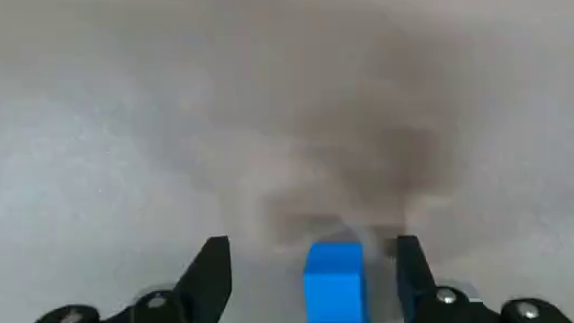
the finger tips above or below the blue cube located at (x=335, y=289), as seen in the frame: above
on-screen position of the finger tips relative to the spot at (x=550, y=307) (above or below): above
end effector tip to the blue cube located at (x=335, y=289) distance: 21 mm
